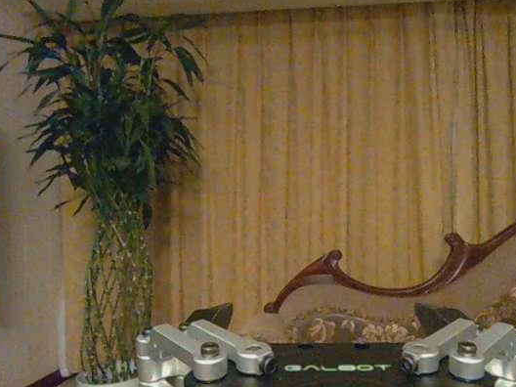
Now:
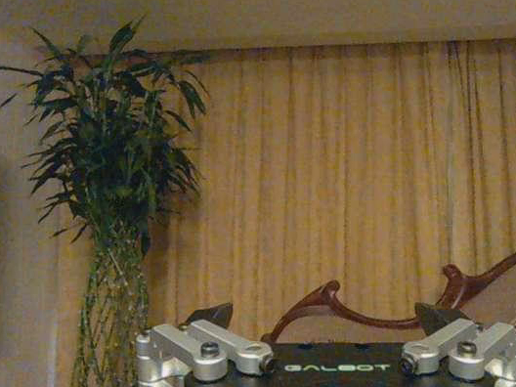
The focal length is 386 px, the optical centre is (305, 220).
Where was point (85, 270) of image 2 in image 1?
[88, 241]
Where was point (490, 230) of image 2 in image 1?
[493, 198]
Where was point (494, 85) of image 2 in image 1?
[501, 47]
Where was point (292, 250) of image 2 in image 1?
[294, 220]
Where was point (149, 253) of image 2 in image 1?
[151, 224]
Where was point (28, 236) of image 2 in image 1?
[31, 209]
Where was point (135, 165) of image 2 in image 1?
[133, 136]
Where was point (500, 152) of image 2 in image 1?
[506, 118]
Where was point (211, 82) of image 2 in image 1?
[208, 48]
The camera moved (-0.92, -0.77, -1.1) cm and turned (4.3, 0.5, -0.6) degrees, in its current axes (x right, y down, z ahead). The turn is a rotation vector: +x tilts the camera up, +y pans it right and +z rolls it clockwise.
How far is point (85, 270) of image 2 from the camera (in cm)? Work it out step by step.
Same point in image 1: (88, 241)
Lens distortion: small
With the camera's turn undone = (88, 241) rotated by (-4.3, -0.5, 0.6) degrees = (82, 268)
Disparity in x = 82 − 85 = -3 px, too small to triangulate
Depth by eye ≈ 238.2 cm
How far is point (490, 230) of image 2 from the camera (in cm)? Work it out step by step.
Same point in image 1: (493, 198)
Lens distortion: small
With the camera's turn undone = (493, 198) rotated by (-4.3, -0.5, 0.6) degrees = (489, 229)
Disparity in x = 489 − 490 = -1 px, too small to triangulate
Depth by eye ≈ 229.3 cm
